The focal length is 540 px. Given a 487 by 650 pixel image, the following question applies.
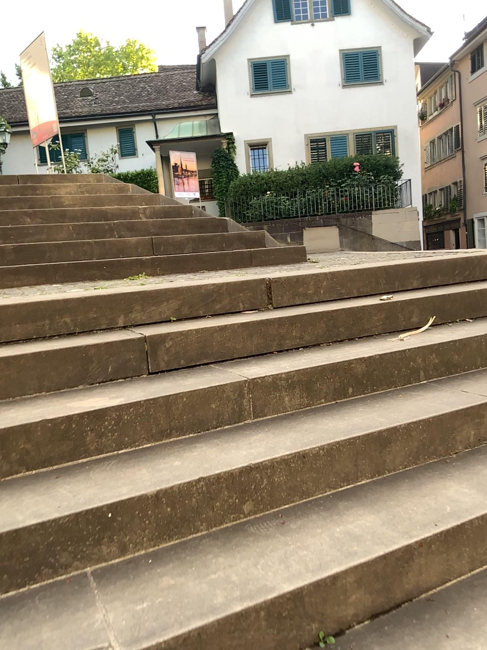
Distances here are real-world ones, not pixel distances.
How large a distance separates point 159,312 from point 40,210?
274 cm

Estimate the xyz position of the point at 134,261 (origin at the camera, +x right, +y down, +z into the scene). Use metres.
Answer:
(-0.77, -0.40, 3.86)

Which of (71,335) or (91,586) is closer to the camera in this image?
(91,586)

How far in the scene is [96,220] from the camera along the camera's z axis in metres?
4.45

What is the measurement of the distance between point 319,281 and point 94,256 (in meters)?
1.83

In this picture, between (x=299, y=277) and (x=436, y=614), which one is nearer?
(x=436, y=614)

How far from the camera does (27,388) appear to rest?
1.79m

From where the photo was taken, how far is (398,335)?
7.64ft

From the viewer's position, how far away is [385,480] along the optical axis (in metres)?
1.62

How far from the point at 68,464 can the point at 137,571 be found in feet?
1.38

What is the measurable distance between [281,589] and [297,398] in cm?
85

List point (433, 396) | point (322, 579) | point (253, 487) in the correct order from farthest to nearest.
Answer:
point (433, 396)
point (253, 487)
point (322, 579)

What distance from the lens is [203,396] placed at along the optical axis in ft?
5.75

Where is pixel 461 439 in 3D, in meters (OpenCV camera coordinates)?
(0.72, 0.40, 1.78)

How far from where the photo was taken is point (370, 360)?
2057 mm

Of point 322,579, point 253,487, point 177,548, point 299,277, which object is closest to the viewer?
point 322,579

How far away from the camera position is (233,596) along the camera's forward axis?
1.10 meters

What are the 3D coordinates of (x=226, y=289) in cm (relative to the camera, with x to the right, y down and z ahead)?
(-8, -13, 248)

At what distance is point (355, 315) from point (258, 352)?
0.53m

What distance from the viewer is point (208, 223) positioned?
15.5 ft

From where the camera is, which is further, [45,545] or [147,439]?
[147,439]

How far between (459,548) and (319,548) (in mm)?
361

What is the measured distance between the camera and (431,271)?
2.89 m
